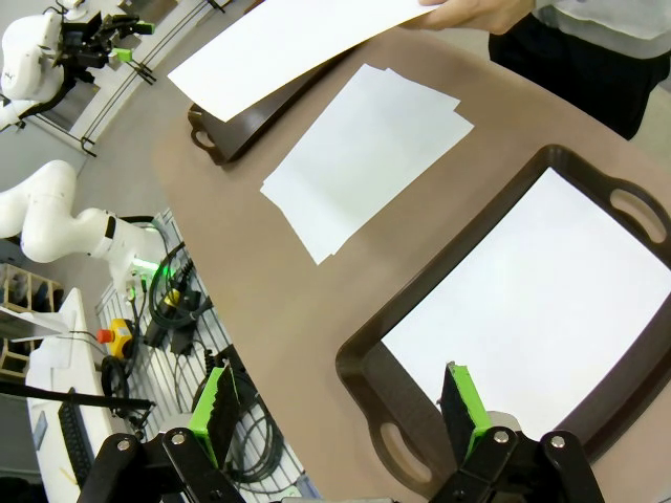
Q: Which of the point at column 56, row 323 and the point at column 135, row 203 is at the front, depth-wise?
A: point at column 56, row 323
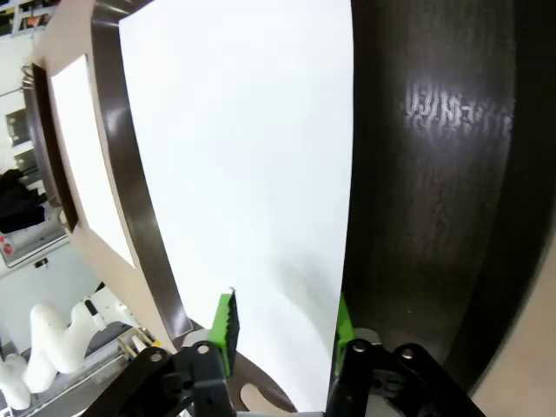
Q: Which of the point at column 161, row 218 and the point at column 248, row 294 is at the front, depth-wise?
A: point at column 248, row 294
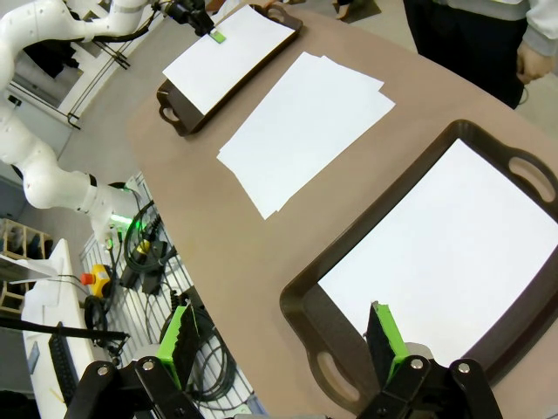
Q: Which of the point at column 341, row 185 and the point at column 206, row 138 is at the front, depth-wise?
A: point at column 341, row 185
